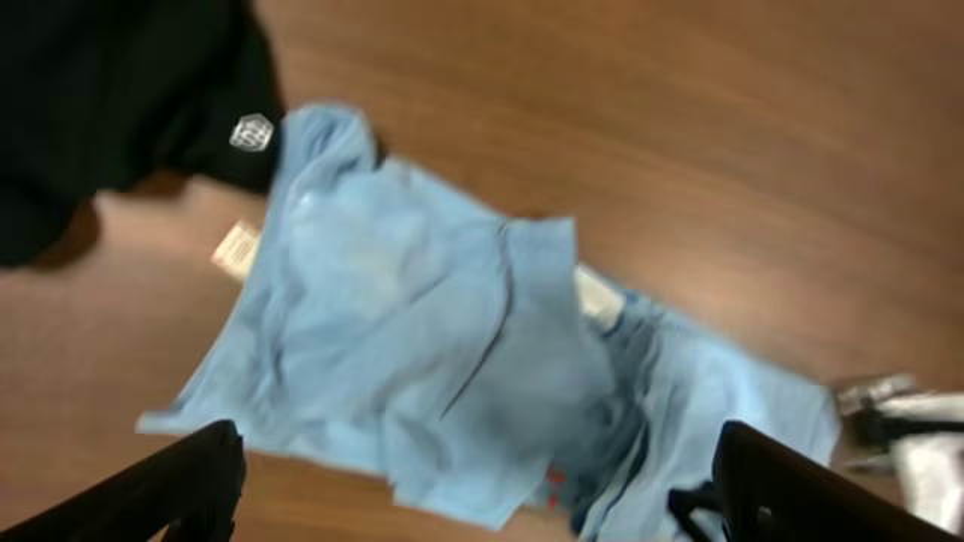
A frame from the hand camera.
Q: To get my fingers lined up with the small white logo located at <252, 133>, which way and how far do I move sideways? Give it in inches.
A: The lateral move that lines the hand up with the small white logo located at <252, 133> is 5.0 in to the left.
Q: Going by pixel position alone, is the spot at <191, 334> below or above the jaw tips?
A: The spot at <191, 334> appears above the jaw tips in the picture.
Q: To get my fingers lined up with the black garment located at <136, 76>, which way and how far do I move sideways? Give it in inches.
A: The lateral move that lines the hand up with the black garment located at <136, 76> is 6.7 in to the left.
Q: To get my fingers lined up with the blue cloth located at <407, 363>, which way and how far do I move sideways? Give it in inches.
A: The lateral move that lines the hand up with the blue cloth located at <407, 363> is 1.8 in to the left.
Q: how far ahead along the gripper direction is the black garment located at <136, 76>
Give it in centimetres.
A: The along-axis distance from the fingertips to the black garment located at <136, 76> works out to 18.4 cm.
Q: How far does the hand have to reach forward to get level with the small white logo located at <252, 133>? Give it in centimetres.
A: Projected onto the approach axis, the distance from the fingertips to the small white logo located at <252, 133> comes to 20.3 cm.
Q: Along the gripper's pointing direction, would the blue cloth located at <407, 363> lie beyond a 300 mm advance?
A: nope
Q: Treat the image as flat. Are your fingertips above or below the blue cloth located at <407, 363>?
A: The fingertips appear below the blue cloth located at <407, 363> in the image.
